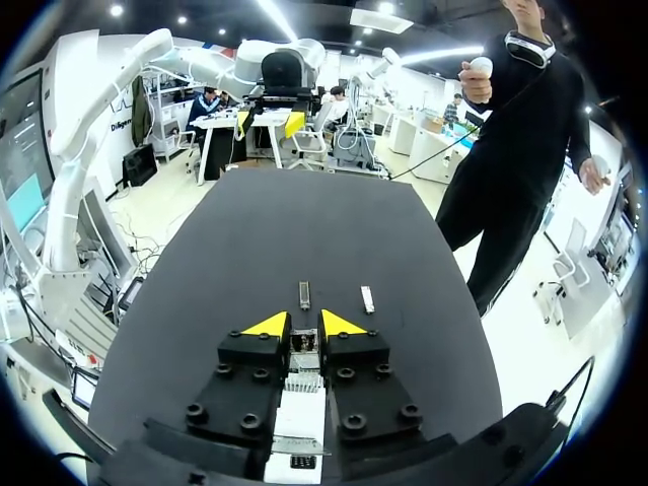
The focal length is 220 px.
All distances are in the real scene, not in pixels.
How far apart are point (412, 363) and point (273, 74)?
504 millimetres

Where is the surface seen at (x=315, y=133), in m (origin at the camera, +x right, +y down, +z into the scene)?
(-0.077, -1.203, 2.140)

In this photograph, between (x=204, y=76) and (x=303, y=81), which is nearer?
(x=303, y=81)

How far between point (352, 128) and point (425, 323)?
2465 mm

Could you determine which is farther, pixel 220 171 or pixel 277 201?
pixel 220 171

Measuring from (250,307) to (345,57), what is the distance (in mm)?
6446

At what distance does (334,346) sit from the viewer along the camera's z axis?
0.09 metres

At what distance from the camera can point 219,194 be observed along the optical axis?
56.6 cm

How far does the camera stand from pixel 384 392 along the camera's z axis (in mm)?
63

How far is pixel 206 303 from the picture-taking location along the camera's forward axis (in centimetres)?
31.2

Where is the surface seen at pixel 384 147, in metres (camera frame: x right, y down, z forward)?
(1.212, -1.851, 3.786)

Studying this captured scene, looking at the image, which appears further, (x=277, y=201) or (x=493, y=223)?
(x=493, y=223)

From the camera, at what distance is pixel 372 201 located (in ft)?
1.98

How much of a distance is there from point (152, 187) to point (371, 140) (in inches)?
111.25

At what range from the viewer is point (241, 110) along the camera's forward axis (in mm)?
265

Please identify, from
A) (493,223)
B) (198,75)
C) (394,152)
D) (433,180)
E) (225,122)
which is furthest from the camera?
(394,152)

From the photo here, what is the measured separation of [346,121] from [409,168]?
4.030 feet

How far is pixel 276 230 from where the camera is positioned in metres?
0.47

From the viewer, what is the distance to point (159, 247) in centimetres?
135.9

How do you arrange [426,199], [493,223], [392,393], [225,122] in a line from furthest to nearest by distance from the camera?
1. [426,199]
2. [225,122]
3. [493,223]
4. [392,393]

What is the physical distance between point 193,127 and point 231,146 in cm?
76.1

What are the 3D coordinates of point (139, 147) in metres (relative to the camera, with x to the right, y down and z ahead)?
(-2.605, -1.350, 1.960)

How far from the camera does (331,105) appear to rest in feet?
6.75
